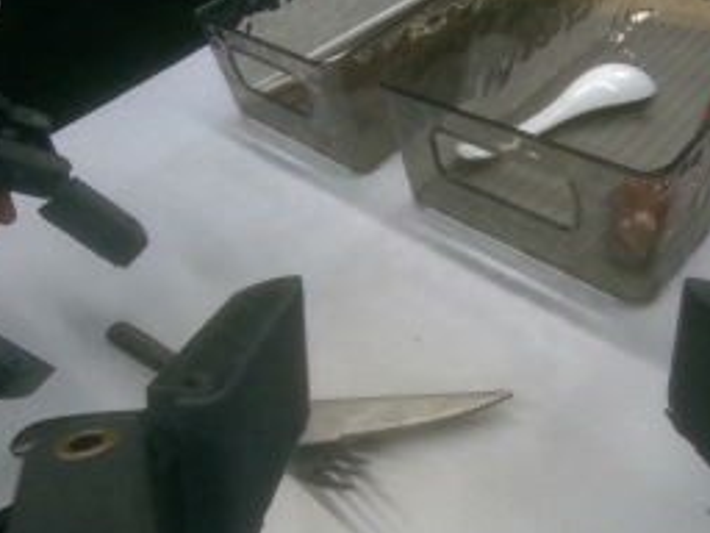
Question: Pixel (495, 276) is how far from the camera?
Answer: Approx. 29.3 cm

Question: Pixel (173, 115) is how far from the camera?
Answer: Approx. 49.9 cm

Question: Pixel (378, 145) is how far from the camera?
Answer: Approx. 37.5 cm

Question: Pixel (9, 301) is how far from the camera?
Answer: Approx. 38.6 cm

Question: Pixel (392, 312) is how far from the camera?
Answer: Approx. 29.6 cm

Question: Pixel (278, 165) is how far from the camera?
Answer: Approx. 41.2 cm

